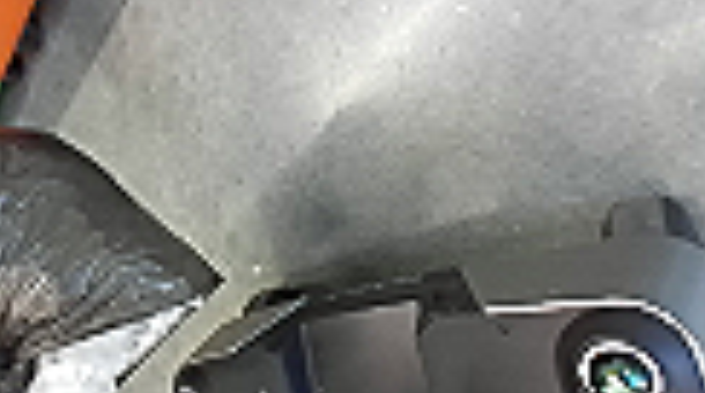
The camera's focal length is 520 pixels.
In this picture, how far from the camera is the point at 546,239 in mm?
around 684 mm
Distance of the shiny dark plastic trash bag located at 8,216 from the lens in mm?
around 557 mm
What's the distance to the point at 349,49 from the camera position in mm?
around 784 mm
Distance between the shiny dark plastic trash bag located at 8,216 and the point at 546,239 please
In mm, please.
around 630 mm
Which is nearest the camera out of the point at 482,372 and the point at 210,245?
the point at 482,372
From the camera's point of view, which is nearer: the point at 89,95 or the point at 303,37?
the point at 303,37
